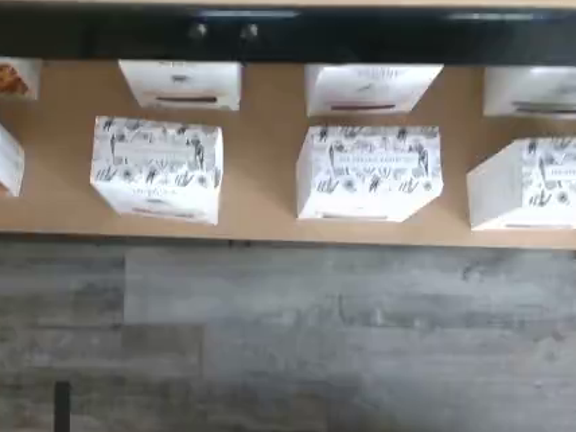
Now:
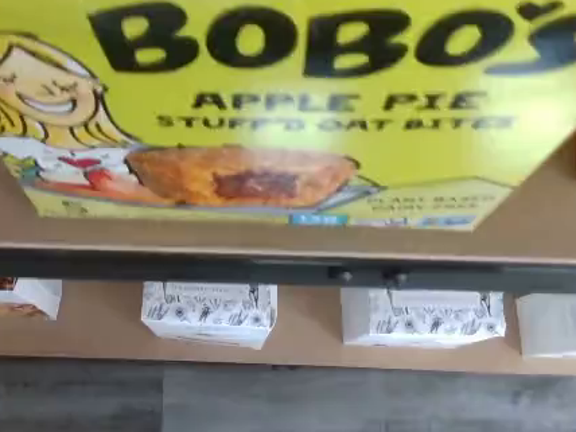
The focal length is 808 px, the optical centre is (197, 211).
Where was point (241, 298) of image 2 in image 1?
[186, 159]
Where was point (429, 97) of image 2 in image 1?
out of view
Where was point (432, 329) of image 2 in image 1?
[371, 189]
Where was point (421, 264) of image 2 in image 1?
[268, 11]
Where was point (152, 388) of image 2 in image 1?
[115, 266]
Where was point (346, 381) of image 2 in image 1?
[302, 258]
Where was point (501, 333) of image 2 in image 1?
[437, 192]
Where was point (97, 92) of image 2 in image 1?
out of view
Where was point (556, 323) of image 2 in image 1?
[498, 189]
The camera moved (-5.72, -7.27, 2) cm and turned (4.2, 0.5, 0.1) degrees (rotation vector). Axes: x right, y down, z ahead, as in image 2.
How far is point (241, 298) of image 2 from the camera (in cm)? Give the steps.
Same point in image 1: (186, 159)
Lens distortion: small
Corrected for the turn = (186, 159) rotated by (-4.2, -0.5, -0.1) degrees = (179, 218)
Shift in y = 218 − 298 = -80 px
Pixels from centre = 218 − 211 = 7 px
Depth = (focal length × move down − pixels from centre × move ahead) ÷ shift = (808 × (-7.27) − 7 × 2) ÷ (-80) = (-5874.16 − 14) ÷ (-80) = -5888.16 ÷ (-80) = 73.6 cm
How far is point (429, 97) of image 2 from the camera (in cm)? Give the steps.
Same point in image 1: out of view, so can't triangulate
Depth by eye ≈ 18.3 cm
